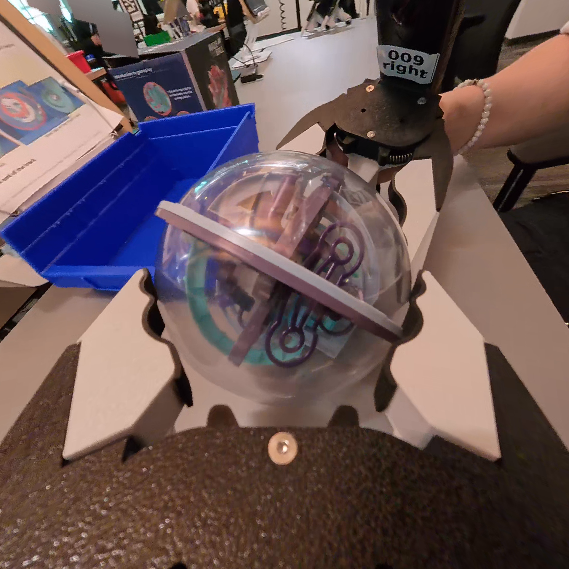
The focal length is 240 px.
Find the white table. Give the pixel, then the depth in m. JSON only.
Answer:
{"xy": [461, 277], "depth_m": 0.231}

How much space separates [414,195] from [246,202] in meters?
0.126

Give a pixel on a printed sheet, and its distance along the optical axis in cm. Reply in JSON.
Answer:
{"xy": [46, 123], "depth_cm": 31.6}

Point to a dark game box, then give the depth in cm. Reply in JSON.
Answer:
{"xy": [172, 89], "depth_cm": 45.0}

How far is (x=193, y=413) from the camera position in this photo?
20.0 cm

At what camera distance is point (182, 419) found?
199mm

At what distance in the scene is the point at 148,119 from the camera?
507mm

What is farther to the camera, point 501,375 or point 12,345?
point 12,345

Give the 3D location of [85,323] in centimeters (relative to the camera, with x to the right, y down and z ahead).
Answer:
(-23.9, 4.7, 28.7)

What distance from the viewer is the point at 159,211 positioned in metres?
0.102

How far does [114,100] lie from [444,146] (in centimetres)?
406.7

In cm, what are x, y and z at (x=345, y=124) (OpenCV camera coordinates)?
(4.7, -12.5, 18.6)

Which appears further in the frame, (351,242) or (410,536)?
(351,242)

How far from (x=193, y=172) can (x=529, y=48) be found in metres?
4.193

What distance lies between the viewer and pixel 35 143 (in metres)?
0.300

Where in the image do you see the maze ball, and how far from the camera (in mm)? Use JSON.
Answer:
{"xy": [283, 277], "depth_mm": 84}

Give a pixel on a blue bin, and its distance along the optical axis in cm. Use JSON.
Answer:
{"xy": [123, 215], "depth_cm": 37.0}

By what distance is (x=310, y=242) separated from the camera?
101 mm

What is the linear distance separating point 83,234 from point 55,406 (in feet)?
1.126

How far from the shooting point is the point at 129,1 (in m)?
2.994

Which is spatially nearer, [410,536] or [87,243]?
[410,536]

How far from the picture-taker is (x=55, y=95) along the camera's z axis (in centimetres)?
33.6
